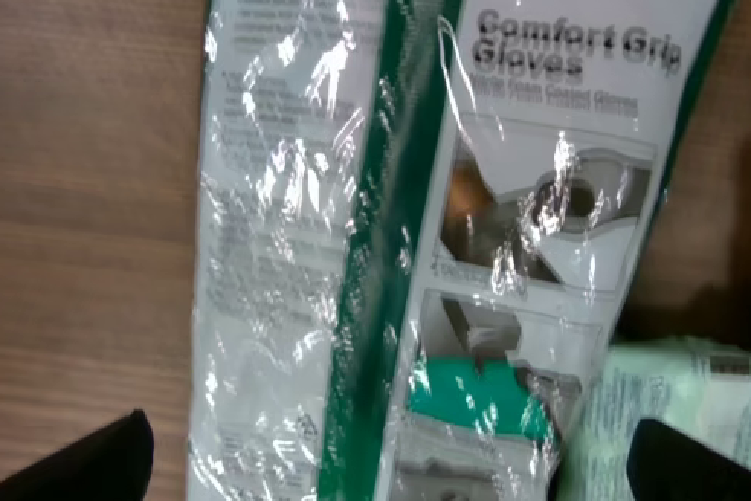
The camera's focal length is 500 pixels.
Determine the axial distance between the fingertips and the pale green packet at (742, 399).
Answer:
3.9 centimetres
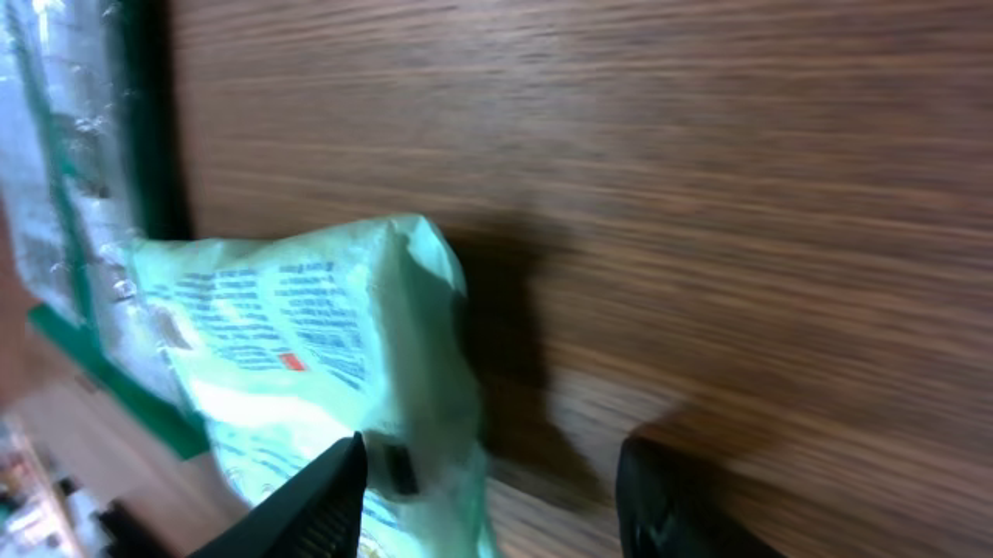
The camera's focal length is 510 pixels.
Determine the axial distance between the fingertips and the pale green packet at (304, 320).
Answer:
1.6 centimetres
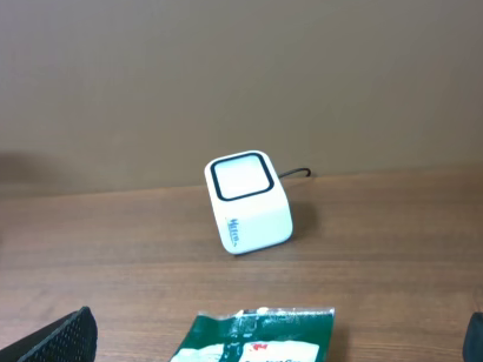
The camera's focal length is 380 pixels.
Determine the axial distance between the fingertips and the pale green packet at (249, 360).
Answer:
14.0 centimetres
